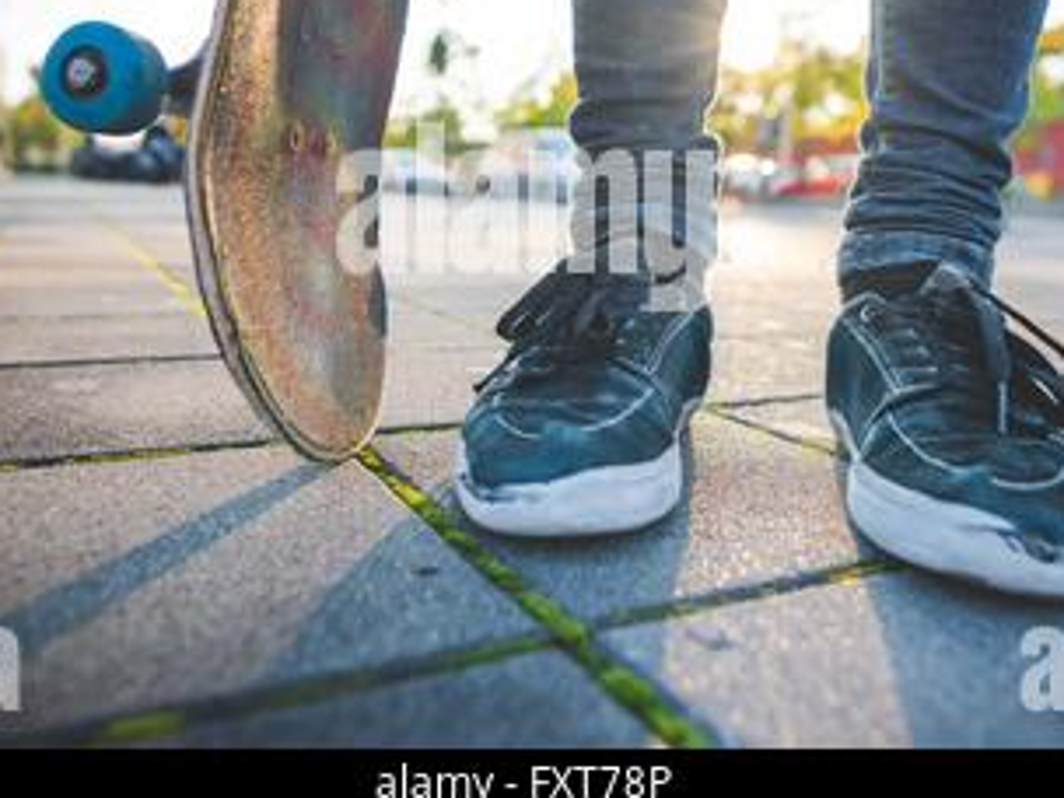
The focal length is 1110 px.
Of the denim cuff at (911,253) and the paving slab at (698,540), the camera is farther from the denim cuff.
